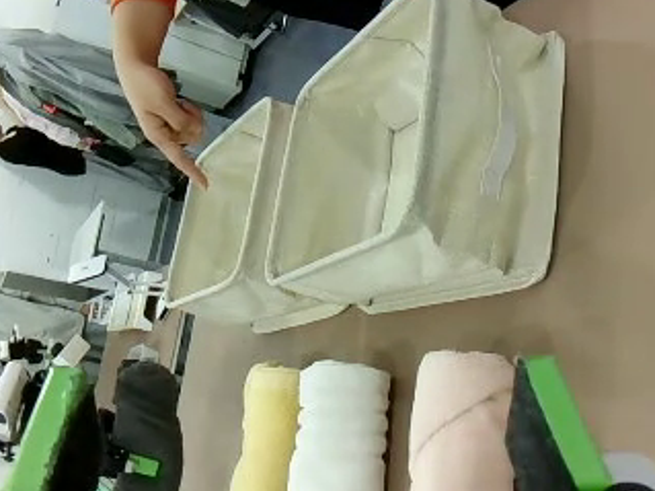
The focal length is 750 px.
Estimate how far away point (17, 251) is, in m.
5.119
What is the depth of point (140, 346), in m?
2.387
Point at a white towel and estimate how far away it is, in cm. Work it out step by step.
Pixel: (337, 469)
Edge pixels: (291, 475), (383, 485)
Size in the image = sqrt((383 - 291)^2 + (485 - 475)^2) = 93 px
Real size ≈ 8.1 cm
Depth = focal length * real size / size in the image = 750 * 8.1 / 93 = 65.3 cm
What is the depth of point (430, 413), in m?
0.509
